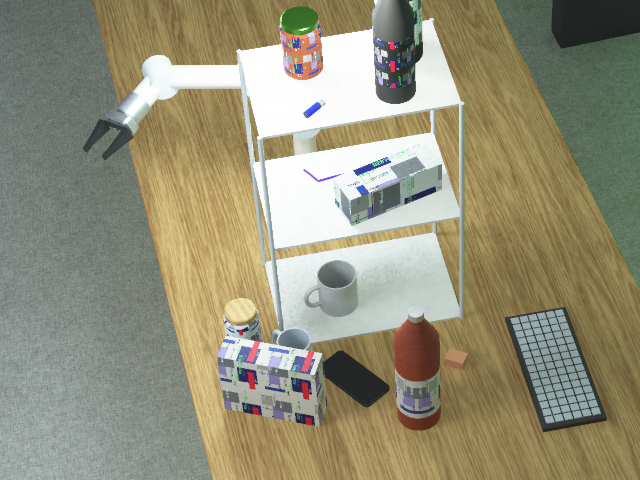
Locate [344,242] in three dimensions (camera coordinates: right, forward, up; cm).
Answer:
(5.4, 391.9, -0.6)

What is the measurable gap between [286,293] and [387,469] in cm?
51.1

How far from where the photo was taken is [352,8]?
14.685 ft

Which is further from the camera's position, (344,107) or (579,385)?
(579,385)

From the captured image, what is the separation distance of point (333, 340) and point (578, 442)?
0.561 m

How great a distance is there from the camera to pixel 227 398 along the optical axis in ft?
11.774

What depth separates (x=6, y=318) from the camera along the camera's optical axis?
473.2 centimetres

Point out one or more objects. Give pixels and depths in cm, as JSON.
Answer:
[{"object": "keyboard", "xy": [555, 369], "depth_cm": 361.6}, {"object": "box", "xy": [388, 183], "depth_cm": 349.8}]

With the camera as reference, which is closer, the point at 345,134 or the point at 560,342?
the point at 560,342

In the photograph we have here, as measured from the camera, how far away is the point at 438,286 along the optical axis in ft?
12.486

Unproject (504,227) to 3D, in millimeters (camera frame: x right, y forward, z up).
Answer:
(407, 3922, 28)

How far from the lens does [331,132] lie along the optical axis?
416.6cm

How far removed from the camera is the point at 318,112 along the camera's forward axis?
331.5 cm

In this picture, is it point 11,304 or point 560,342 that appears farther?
point 11,304

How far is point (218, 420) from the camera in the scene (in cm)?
359.8

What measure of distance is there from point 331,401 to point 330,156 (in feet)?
1.650

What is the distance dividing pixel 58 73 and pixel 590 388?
7.896 ft

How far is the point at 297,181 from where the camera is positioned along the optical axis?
3622mm
